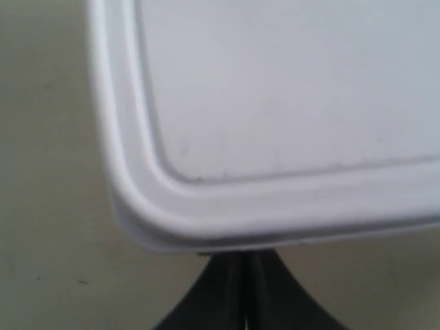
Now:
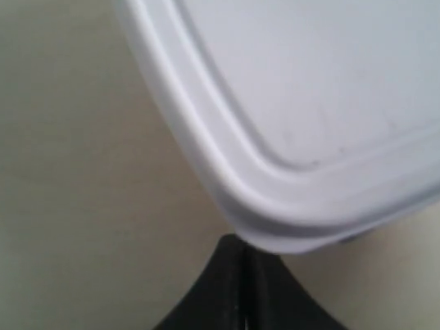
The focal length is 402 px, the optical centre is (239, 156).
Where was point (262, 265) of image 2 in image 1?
on the gripper
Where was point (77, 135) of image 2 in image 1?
out of view
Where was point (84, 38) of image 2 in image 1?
out of view
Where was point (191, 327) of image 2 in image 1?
on the gripper
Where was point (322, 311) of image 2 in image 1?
on the gripper
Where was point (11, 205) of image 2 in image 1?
out of view
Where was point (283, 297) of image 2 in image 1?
on the gripper
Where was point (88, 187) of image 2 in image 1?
out of view
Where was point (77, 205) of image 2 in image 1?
out of view
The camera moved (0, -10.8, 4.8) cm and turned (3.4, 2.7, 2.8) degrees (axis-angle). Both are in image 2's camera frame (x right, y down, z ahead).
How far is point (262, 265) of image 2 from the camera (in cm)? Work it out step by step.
Same point in image 1: it moves with the camera, so can't triangulate
Depth by eye ≈ 9.5 cm
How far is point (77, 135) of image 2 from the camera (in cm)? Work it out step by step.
Same point in image 1: out of view, so can't triangulate
Depth by eye ≈ 16.0 cm
